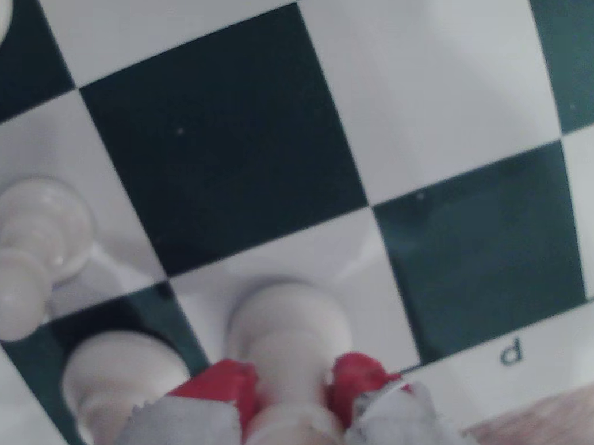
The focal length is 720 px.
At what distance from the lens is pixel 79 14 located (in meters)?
0.101

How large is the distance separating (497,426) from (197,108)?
9.4 cm

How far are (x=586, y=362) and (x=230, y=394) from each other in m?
0.085

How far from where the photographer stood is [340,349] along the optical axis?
0.398ft

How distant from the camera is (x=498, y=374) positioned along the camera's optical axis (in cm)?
13.8

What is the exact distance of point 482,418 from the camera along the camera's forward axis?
0.143 m

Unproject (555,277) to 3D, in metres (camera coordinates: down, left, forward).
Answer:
(0.010, -0.050, 0.130)

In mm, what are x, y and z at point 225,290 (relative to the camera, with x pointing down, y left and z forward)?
(12, 12, 123)

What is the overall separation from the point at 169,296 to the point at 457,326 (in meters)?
0.054

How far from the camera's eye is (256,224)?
119mm

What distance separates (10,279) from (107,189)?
29 mm

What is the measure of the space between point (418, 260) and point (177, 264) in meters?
0.042

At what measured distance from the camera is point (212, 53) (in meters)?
0.106

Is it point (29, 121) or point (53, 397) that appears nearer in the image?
point (29, 121)

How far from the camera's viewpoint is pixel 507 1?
0.349 ft

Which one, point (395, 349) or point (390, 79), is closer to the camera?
point (390, 79)

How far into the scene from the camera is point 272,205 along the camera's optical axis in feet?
0.385

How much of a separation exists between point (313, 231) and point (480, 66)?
0.040 meters

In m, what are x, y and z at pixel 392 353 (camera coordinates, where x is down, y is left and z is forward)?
(0.025, -0.018, 0.133)

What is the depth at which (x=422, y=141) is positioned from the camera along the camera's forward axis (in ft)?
0.378
